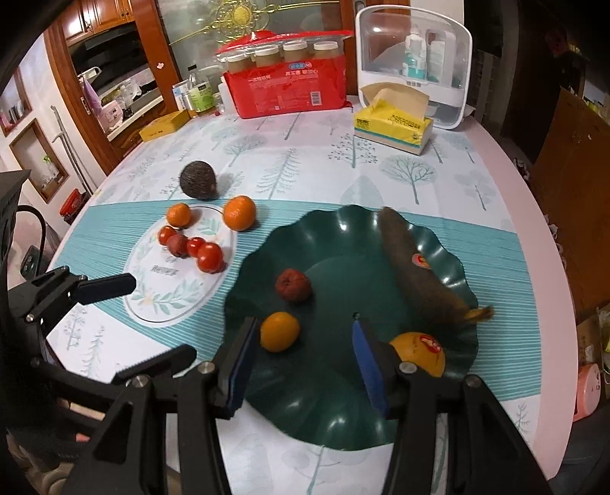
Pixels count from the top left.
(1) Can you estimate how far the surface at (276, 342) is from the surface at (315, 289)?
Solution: 0.071 m
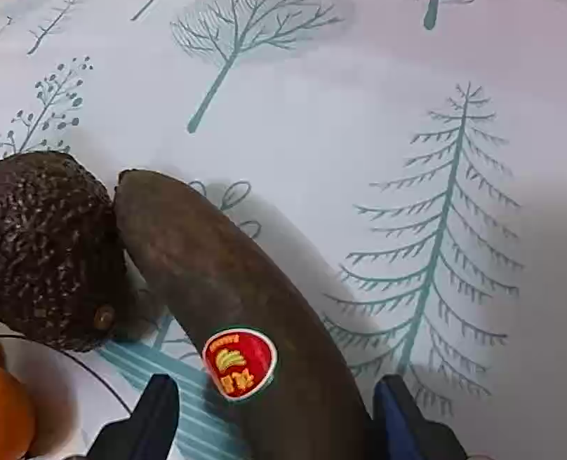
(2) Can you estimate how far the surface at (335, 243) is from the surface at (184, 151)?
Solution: 0.076 m
